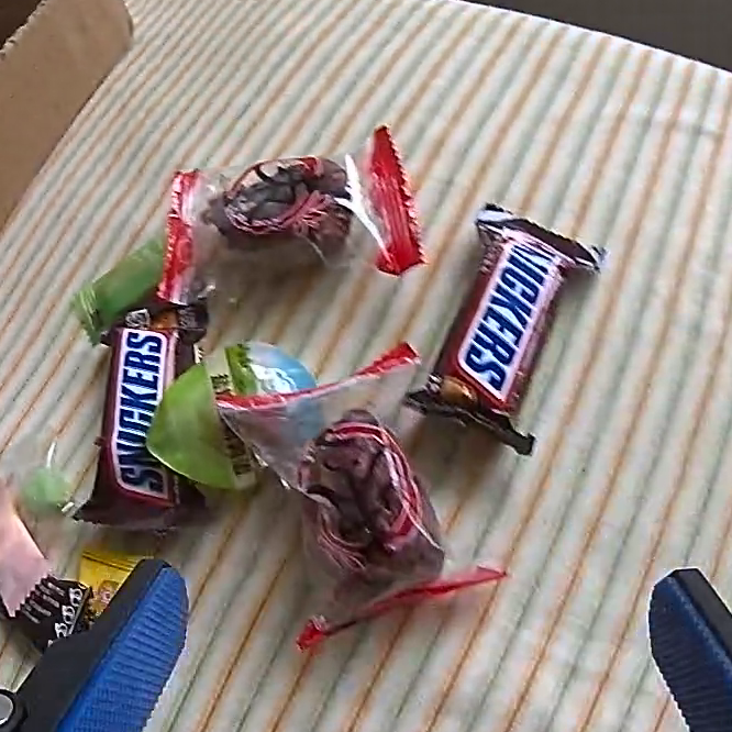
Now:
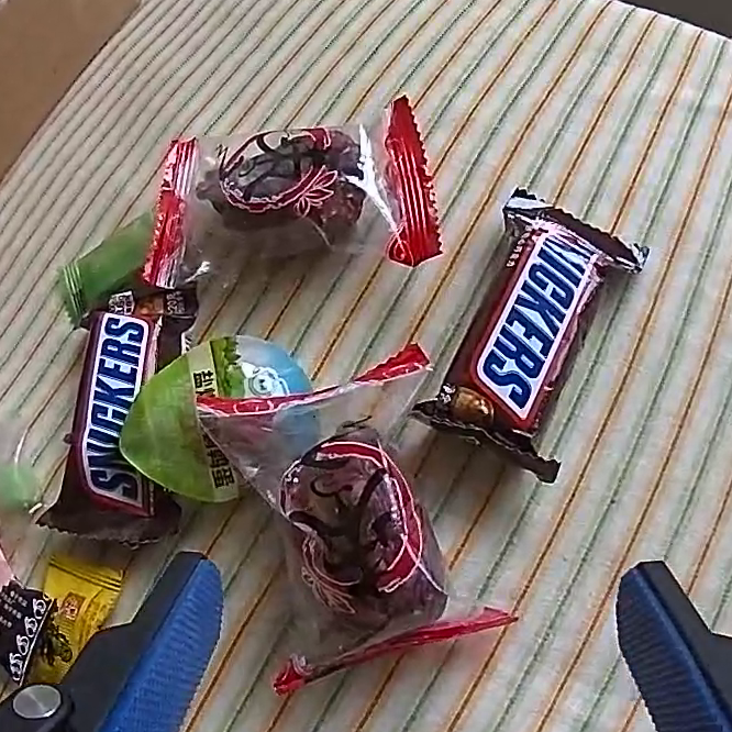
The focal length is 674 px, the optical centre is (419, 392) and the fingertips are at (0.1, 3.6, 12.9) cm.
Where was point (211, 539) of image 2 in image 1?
[232, 522]
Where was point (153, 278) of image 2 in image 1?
[167, 296]
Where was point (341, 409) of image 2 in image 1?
[343, 400]
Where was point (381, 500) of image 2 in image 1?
[383, 473]
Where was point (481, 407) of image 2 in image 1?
[465, 392]
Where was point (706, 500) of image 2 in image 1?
[666, 467]
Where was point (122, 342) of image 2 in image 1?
[143, 353]
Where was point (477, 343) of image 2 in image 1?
[459, 338]
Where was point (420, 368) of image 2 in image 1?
[410, 362]
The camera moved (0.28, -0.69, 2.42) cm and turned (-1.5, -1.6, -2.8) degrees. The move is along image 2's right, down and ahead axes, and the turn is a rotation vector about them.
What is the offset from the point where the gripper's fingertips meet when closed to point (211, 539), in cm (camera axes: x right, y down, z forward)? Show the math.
Match in image 1: (232, 522)
Lens distortion: small
Without the rotation = (232, 522) rotated by (1.5, 1.6, 2.8) degrees = (247, 494)
Parallax in y = 494 - 539 = -45 px
Pixels from centre = 494 - 392 = 102 px
Depth = (focal length * move down - pixels from centre * move ahead) / parallax = (674 * (-0.69) - 102 * 2.42) / (-45) = (-465.06 - 246.84) / (-45) = -711.9 / (-45) = 15.8 cm
Right of the camera ≈ -5.1 cm
Down from the camera ≈ 3.6 cm
Offset = (right, down, depth) - fingertips = (-5.1, 3.6, 15.8) - (0.1, 3.6, 12.9) = (-5.2, 0.0, 2.9) cm
Between the fingers? no
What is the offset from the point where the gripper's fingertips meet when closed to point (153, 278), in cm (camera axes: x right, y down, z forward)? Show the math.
Match in image 1: (167, 296)
Lens distortion: noticeable, but triangulation still works here
Without the rotation = (167, 296) rotated by (1.5, 1.6, 2.8) degrees = (193, 267)
Parallax in x = 193 - 153 = 40 px
Pixels from centre = 193 - 419 = -226 px
Depth = (focal length * move right - pixels from centre * move ahead) / parallax = (674 * 0.28 - (-226) * 2.42) / 40 = (188.72 - (-546.92)) / 40 = 735.64 / 40 = 18.4 cm
Right of the camera ≈ -7.8 cm
Down from the camera ≈ -3.3 cm
Offset = (right, down, depth) - fingertips = (-7.8, -3.3, 18.4) - (0.1, 3.6, 12.9) = (-7.9, -6.9, 5.5) cm
Between the fingers? no
